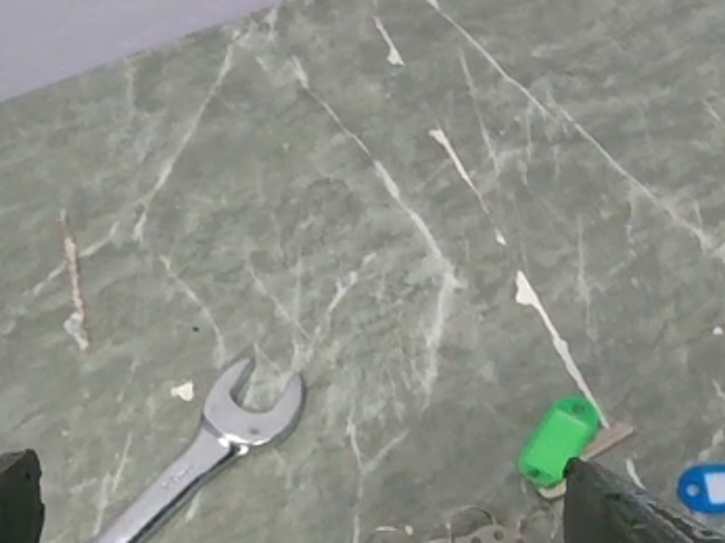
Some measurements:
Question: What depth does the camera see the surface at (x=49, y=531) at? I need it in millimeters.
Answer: 412

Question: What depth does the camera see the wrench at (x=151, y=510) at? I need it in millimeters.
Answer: 408

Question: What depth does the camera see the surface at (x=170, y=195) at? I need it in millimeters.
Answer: 532

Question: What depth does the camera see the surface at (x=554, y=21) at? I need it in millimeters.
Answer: 573

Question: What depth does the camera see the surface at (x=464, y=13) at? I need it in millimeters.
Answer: 589

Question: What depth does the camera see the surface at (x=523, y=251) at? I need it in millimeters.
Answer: 471

